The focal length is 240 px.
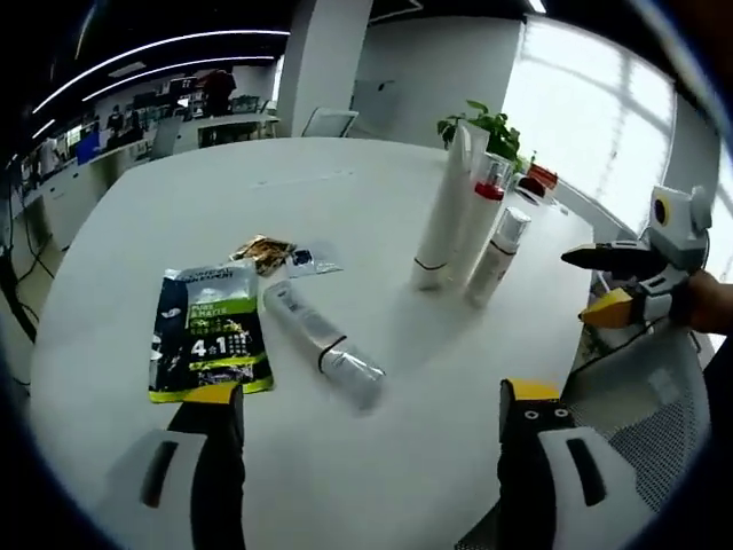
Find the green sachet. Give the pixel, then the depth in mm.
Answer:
[210, 344], 169 mm

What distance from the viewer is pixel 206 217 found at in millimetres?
323

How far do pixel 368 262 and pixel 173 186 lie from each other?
51.7 cm

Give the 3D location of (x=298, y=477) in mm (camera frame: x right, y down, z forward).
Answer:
(-49, 134, 113)

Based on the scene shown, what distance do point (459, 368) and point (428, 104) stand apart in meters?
3.075

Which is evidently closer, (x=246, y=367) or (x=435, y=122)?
(x=246, y=367)

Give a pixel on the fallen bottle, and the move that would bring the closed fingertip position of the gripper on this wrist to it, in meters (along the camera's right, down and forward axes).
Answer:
(322, 345), offset (-0.034, 0.001, 0.045)

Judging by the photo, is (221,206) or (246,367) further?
(221,206)

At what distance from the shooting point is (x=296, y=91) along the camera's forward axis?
201.5 cm

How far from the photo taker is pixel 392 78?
250.0 cm

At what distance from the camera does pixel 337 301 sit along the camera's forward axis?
245mm

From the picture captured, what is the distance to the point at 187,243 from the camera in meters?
0.265

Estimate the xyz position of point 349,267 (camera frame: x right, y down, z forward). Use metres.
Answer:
(-0.027, -0.008, 0.291)

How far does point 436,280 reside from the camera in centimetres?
27.9

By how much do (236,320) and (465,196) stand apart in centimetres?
24.7

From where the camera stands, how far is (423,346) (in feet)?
0.721

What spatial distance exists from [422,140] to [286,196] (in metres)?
2.764

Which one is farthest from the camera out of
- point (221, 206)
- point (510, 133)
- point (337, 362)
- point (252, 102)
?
point (252, 102)

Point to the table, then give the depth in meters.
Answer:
(344, 206), 0.418 meters

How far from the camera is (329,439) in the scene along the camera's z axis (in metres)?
0.140
